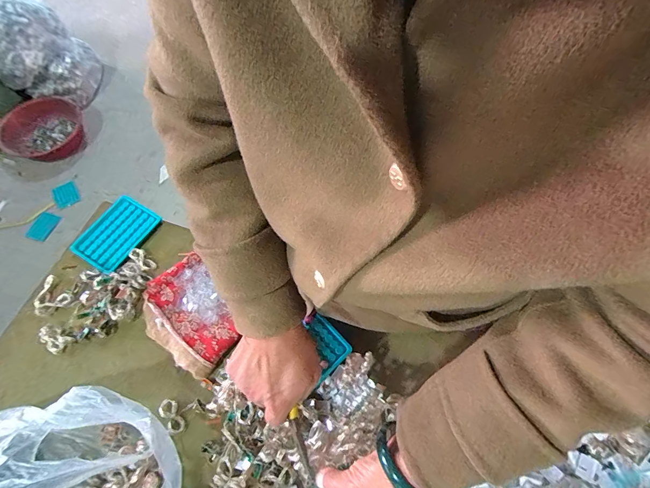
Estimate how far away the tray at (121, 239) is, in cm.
58.4
